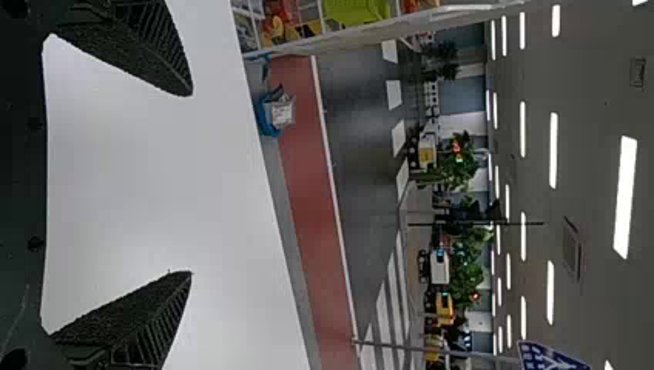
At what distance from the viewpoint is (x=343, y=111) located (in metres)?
3.61

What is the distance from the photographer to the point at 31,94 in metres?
0.09

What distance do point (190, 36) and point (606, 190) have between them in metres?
4.67

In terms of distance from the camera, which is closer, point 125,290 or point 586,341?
point 125,290

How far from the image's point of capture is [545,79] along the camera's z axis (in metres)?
5.63

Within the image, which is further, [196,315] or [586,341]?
[586,341]

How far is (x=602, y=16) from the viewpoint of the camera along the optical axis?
3627 millimetres

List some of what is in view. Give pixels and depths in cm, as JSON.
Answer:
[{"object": "ceiling", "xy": [585, 62], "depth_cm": 411.0}]

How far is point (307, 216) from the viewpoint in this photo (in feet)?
8.90

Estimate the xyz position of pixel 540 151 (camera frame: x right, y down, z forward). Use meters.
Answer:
(3.941, -0.586, 6.123)

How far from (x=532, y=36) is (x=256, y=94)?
644.9 cm

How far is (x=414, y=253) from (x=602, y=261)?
3.70 meters

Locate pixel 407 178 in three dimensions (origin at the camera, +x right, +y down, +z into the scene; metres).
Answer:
(1.854, -0.126, 7.686)

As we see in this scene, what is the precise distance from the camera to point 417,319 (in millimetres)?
7050

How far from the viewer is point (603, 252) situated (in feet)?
12.52

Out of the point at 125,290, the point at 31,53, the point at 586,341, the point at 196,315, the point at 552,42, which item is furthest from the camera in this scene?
the point at 552,42

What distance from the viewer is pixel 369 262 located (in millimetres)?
4079

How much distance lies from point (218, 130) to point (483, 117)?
31.938ft
